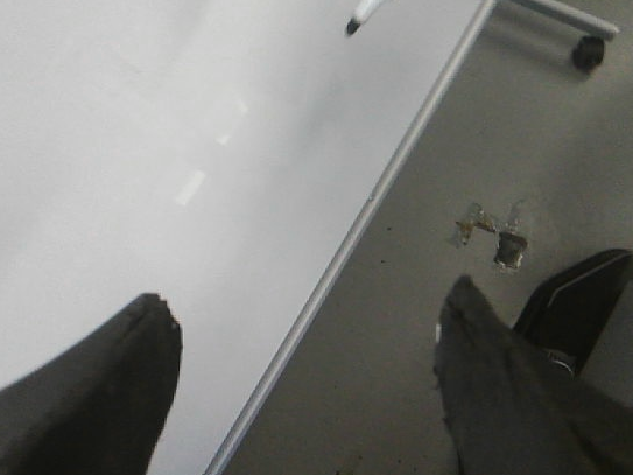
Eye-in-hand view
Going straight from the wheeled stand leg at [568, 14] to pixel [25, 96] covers 107.4 cm.
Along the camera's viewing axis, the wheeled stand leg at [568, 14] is 107.9 cm out.
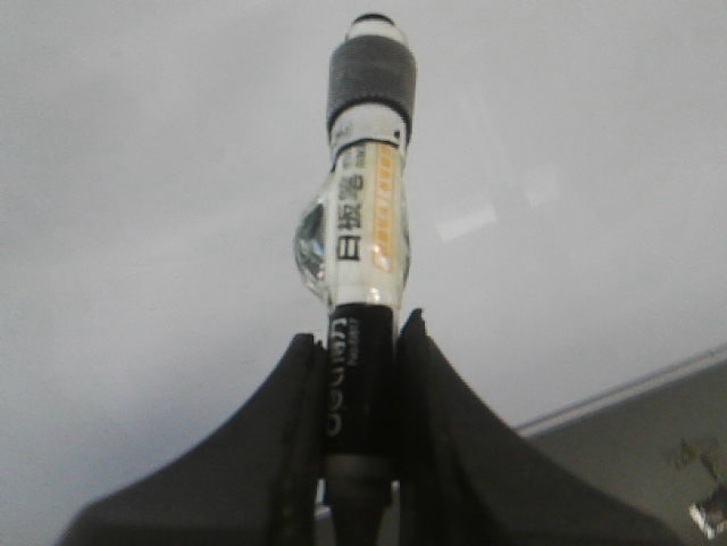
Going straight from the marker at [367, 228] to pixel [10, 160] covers 20.8 cm.
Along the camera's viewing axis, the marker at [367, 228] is 12.0 cm out.
